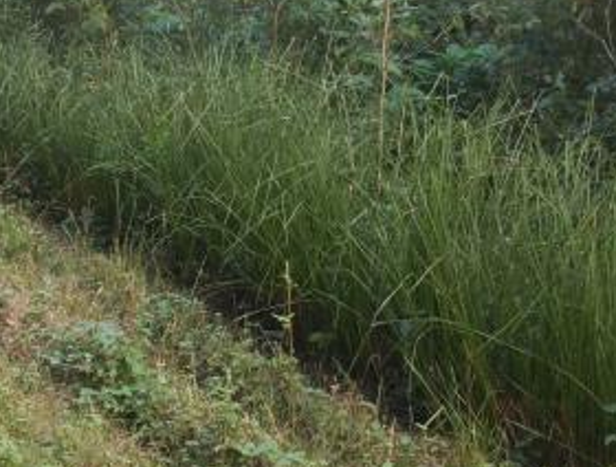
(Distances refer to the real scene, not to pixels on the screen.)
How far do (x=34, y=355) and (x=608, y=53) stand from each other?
3628 millimetres

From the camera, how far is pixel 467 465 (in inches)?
151

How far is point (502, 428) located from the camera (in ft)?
13.7

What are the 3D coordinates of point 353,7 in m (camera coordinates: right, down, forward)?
(0.26, -1.32, 7.25)

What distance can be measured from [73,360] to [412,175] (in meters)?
1.53

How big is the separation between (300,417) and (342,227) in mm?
981

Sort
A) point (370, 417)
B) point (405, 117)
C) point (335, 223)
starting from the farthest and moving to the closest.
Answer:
point (405, 117) > point (335, 223) > point (370, 417)

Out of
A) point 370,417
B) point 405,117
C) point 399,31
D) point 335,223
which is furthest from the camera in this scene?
point 399,31

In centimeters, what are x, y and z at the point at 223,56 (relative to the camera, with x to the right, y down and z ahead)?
(-47, -99, 691)

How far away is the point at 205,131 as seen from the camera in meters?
5.75

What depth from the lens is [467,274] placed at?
14.3 feet

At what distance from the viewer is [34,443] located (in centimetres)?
352

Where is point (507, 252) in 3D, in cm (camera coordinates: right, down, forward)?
(70, 7, 441)

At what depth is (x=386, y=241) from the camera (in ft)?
15.3

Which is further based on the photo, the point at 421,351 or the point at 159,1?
the point at 159,1

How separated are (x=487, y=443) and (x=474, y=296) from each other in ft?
1.84

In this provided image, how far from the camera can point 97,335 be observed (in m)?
4.34

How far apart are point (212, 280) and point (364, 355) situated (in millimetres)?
1011

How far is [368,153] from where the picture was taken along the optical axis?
17.3 ft

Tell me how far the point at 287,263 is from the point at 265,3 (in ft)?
10.7

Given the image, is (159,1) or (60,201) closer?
(60,201)

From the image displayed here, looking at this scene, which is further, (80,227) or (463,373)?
(80,227)

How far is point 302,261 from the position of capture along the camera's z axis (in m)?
5.02
